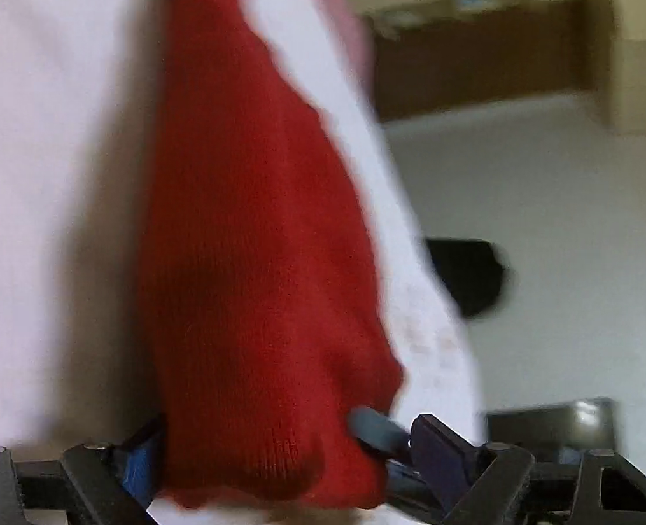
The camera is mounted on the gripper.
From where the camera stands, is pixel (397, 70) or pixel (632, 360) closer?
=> Going with pixel (632, 360).
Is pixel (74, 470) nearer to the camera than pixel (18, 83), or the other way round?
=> Pixel (74, 470).
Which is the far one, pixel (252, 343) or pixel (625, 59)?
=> It's pixel (625, 59).
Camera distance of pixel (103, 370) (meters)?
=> Pixel (103, 370) sits about 0.147 m away.
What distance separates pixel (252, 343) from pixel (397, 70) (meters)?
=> Just about 3.538 m.
